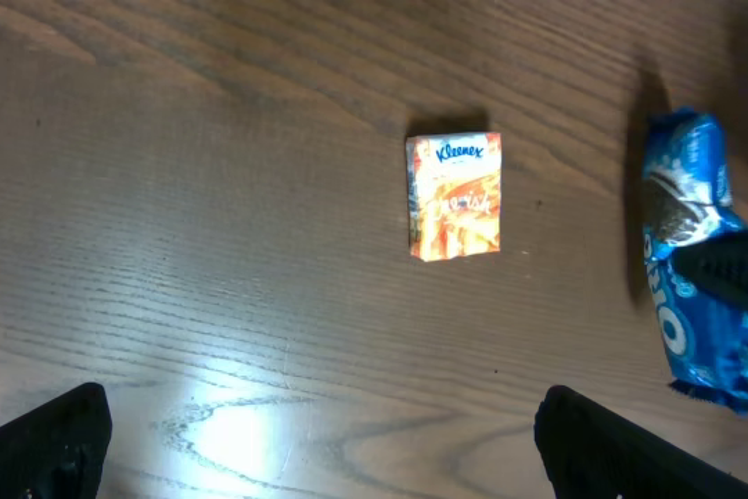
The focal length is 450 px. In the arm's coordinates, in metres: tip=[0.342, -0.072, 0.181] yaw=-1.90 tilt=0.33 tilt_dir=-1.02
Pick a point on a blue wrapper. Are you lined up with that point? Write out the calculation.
Blue wrapper: pixel (709, 330)
Spot straight below the gripper: (251, 244)
Error right in the picture ≈ 0.277 m
Error up in the picture ≈ -0.049 m
Picture right, in the arm's axes = (cos(yaw), sin(yaw)) = (cos(-1.90), sin(-1.90)) = (-0.323, -0.946)
Picture up, in the arm's axes = (-sin(yaw), cos(yaw)) = (0.946, -0.323)
Move = error right × picture right + error up × picture up = 0.277 × (-0.323, -0.946) + (-0.049) × (0.946, -0.323) = (-0.136, -0.246) m
Target = tip + move = (0.342, -0.072) + (-0.136, -0.246) = (0.206, -0.318) m
Length of the move = √((-0.136)² + (-0.246)²) = 0.281 m
Lined up (within 0.02 m)? 0.281 ≥ 0.02, so no
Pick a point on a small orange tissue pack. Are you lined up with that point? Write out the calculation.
Small orange tissue pack: pixel (453, 161)
Spot straight below the gripper: (251, 244)
Error right in the picture ≈ 0.115 m
Error up in the picture ≈ 0.052 m
Picture right, in the arm's axes = (cos(yaw), sin(yaw)) = (cos(-1.90), sin(-1.90)) = (-0.323, -0.946)
Picture up, in the arm's axes = (-sin(yaw), cos(yaw)) = (0.946, -0.323)
Move = error right × picture right + error up × picture up = 0.115 × (-0.323, -0.946) + 0.052 × (0.946, -0.323) = (0.012, -0.126) m
Target = tip + move = (0.342, -0.072) + (0.012, -0.126) = (0.354, -0.198) m
Length of the move = √(0.012² + (-0.126)²) = 0.127 m
Lined up (within 0.02 m)? 0.127 ≥ 0.02, so no
